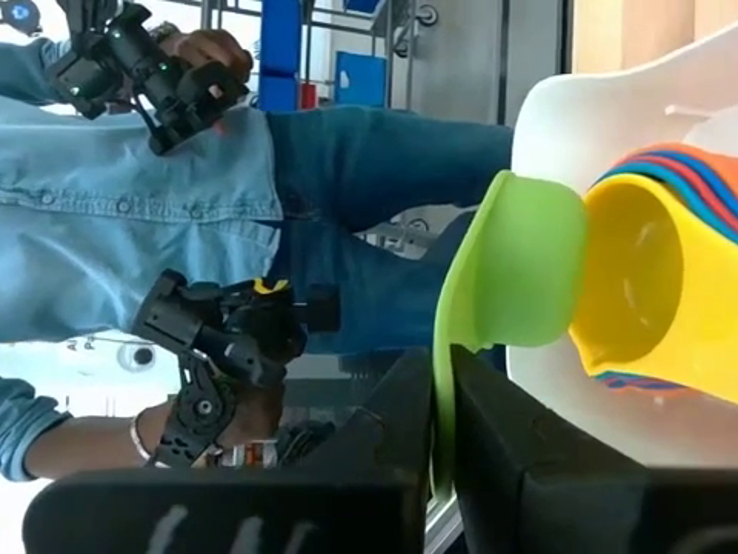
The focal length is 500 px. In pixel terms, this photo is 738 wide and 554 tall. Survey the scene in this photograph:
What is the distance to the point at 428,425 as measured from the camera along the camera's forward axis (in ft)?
0.239

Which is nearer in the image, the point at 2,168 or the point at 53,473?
the point at 53,473

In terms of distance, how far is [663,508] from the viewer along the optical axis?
3.4 cm

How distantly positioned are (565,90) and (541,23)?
0.401 ft

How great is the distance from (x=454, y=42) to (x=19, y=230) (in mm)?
1889

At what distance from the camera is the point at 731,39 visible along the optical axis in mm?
149

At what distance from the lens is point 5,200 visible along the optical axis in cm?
50.5

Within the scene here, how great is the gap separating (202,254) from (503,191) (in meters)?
0.485

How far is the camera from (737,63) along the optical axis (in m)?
0.164

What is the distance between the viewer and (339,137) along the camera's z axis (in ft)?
2.154

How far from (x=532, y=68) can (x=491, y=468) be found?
282 millimetres

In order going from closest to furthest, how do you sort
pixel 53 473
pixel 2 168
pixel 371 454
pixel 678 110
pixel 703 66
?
pixel 371 454, pixel 703 66, pixel 678 110, pixel 53 473, pixel 2 168

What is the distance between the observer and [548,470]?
0.183 feet

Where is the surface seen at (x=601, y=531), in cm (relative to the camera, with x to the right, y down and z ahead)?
(1.9, 2.1, 4.0)

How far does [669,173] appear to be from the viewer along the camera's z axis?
5.39 inches

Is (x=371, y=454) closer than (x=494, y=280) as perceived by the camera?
Yes

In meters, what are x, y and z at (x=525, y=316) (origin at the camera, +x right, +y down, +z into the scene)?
(0.041, 0.010, 0.128)

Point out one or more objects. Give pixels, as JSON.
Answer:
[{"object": "yellow cup", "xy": [644, 277]}, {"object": "denim shirt", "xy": [73, 170]}]
